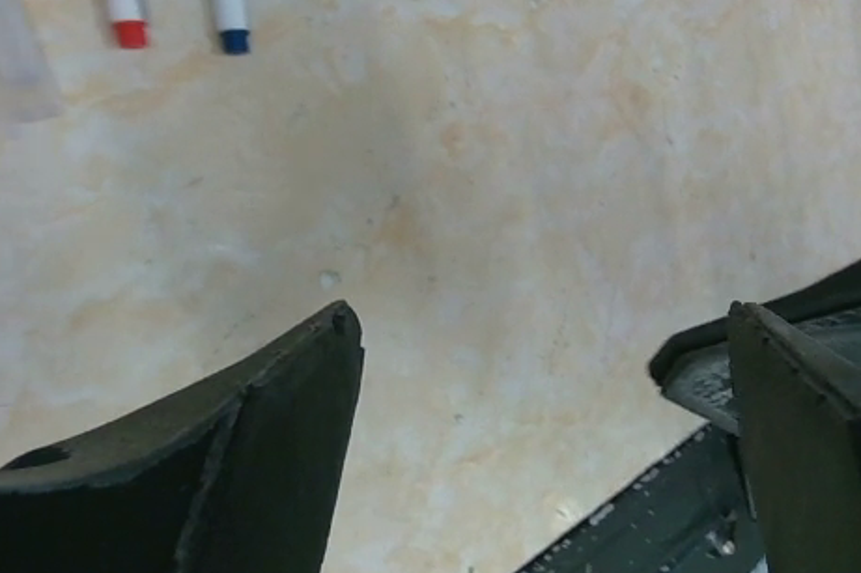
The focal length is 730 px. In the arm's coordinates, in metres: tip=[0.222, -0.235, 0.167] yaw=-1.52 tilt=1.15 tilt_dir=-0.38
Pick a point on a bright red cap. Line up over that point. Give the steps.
Bright red cap: pixel (131, 32)
Going straight down, the gripper lands at: (258, 317)
Offset right in the image ≈ -0.050 m
Offset up in the image ≈ 0.090 m
Image right, in the arm's axes = (cos(yaw), sin(yaw)) = (cos(-1.52), sin(-1.52)) = (0.051, -0.999)
Image up, in the arm's axes = (-sin(yaw), cos(yaw)) = (0.999, 0.051)
Move = offset right · image right + offset up · image up = -0.050 · (0.051, -0.999) + 0.090 · (0.999, 0.051) = (0.087, 0.055) m
Goal = tip + move = (0.222, -0.235) + (0.087, 0.055) = (0.309, -0.180) m
Distance to move = √(0.087² + 0.055²) = 0.103 m
Lined up before the move (within 0.02 m)? 0.103 ≥ 0.02, so no
